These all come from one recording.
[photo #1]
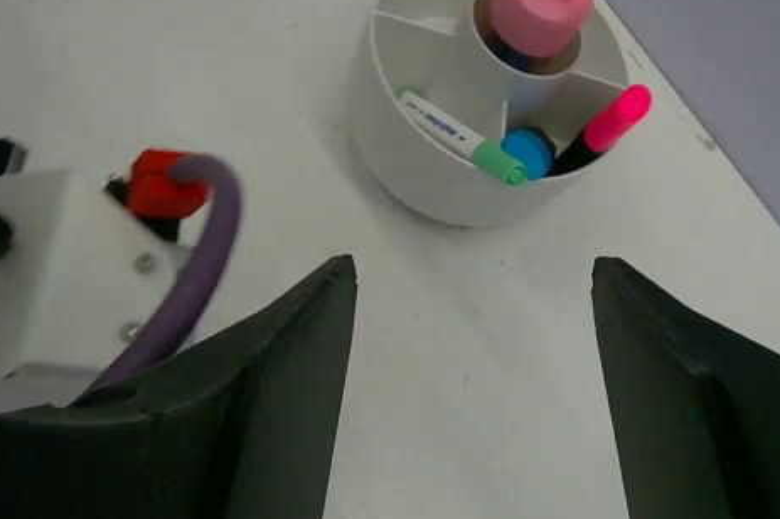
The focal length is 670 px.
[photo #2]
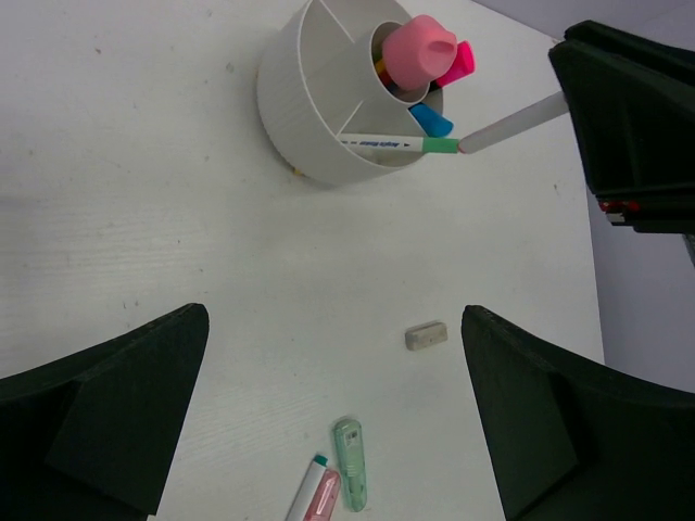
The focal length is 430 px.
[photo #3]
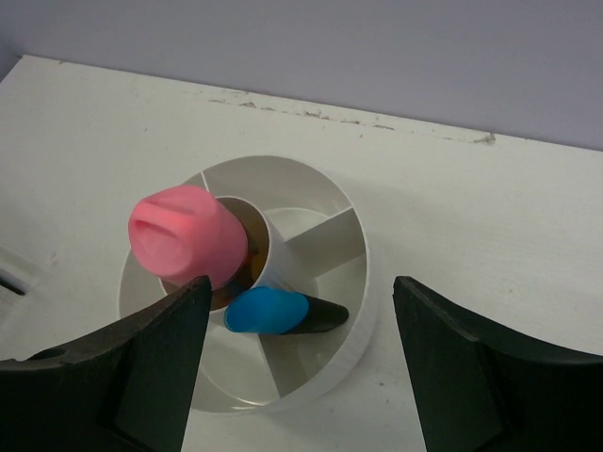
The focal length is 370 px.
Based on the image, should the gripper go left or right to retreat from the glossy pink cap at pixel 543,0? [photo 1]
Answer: left
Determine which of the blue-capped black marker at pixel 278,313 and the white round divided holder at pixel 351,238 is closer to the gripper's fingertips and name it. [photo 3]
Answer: blue-capped black marker
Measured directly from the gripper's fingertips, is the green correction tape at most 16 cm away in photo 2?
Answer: No
